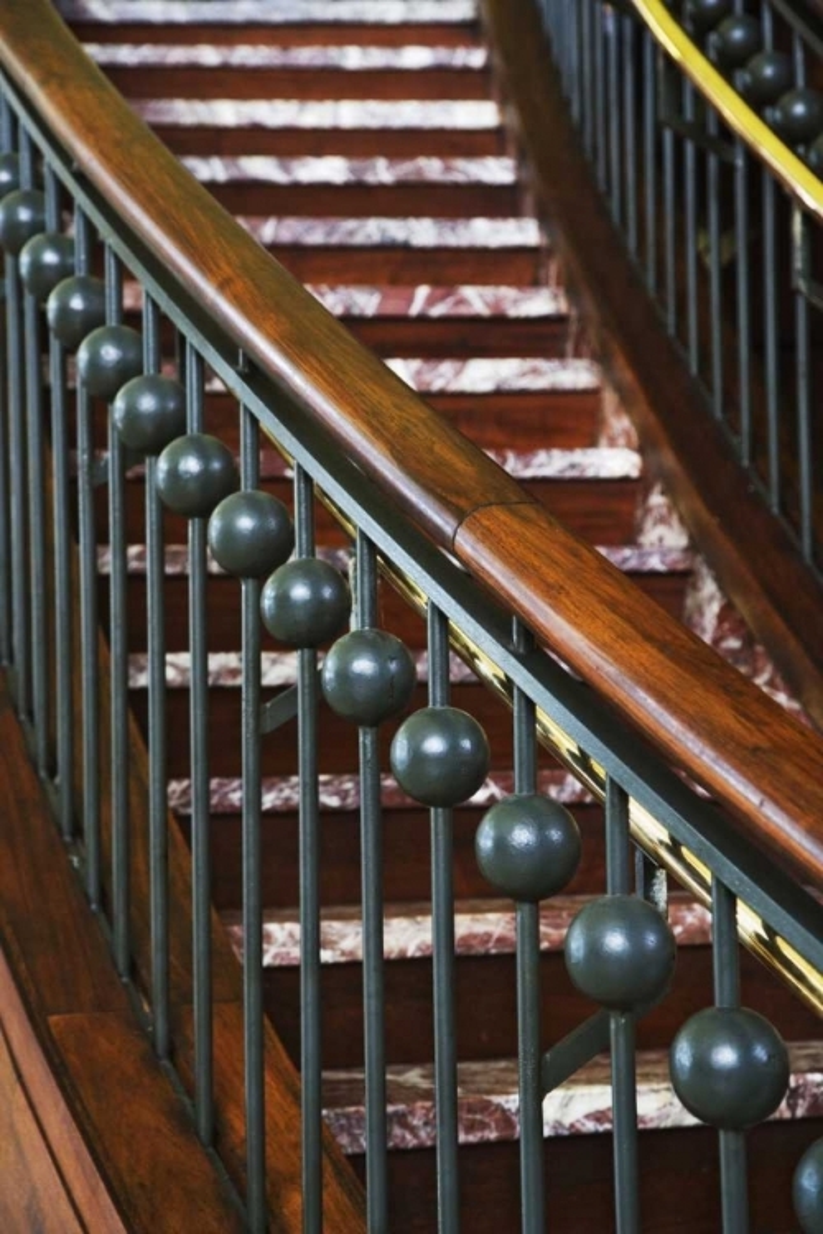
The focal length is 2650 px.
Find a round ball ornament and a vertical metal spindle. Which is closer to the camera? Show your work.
Round ball ornament: pixel (730, 1066), depth ≈ 188.5 cm
Vertical metal spindle: pixel (198, 792), depth ≈ 247.4 cm
Depths: 188.5 < 247.4
Answer: round ball ornament
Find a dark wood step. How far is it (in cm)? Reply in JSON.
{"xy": [390, 604], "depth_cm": 336.5}
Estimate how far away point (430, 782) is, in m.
2.101
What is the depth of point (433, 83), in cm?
485.8
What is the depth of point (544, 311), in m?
4.139
